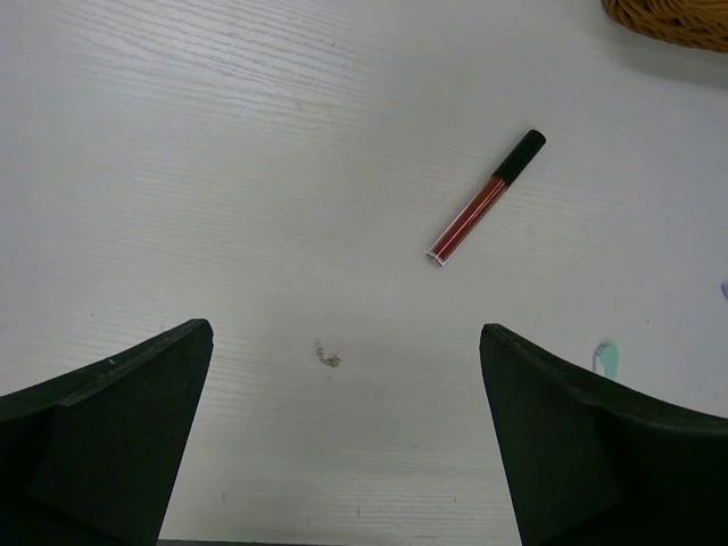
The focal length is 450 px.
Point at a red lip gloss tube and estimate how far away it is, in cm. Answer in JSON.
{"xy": [531, 142], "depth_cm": 27.7}
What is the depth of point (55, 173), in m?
0.25
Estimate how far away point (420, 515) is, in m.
0.32
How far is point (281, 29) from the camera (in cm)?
25.3
